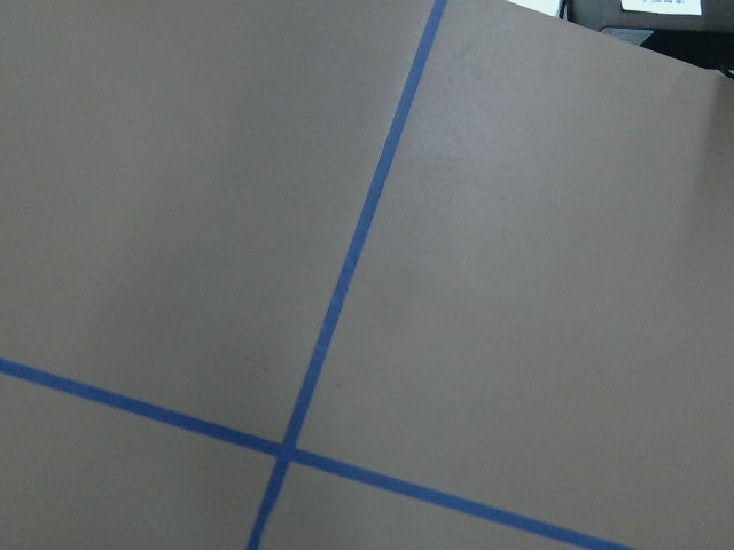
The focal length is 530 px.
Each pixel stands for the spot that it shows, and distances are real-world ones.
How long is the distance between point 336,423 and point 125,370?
0.514 feet

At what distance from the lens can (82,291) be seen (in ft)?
1.267

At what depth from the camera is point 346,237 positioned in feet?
1.335

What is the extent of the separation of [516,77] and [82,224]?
1.176 ft

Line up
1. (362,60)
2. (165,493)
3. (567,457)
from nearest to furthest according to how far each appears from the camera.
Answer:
(165,493) → (567,457) → (362,60)

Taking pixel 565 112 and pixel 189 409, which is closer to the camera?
pixel 189 409

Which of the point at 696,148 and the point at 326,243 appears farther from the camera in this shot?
the point at 696,148

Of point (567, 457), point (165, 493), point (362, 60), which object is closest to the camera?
point (165, 493)

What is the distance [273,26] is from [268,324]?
238 millimetres

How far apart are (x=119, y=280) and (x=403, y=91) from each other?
262mm

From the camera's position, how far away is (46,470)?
14.51 inches

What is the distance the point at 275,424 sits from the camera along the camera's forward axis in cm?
38.5

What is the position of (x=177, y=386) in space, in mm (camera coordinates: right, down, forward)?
(-138, 82, 383)

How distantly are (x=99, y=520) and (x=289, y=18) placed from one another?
1.317 ft

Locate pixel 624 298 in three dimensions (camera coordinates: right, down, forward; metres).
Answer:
(0.201, 0.020, 0.417)

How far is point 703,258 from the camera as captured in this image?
42.7 centimetres

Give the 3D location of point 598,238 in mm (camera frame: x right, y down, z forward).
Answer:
(183, -27, 422)

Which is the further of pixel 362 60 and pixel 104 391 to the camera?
pixel 362 60

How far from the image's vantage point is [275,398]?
38.7 cm

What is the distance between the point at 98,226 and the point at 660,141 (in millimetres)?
449

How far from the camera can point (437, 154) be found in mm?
421

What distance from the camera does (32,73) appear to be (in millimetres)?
405

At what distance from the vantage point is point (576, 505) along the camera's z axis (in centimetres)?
39.5
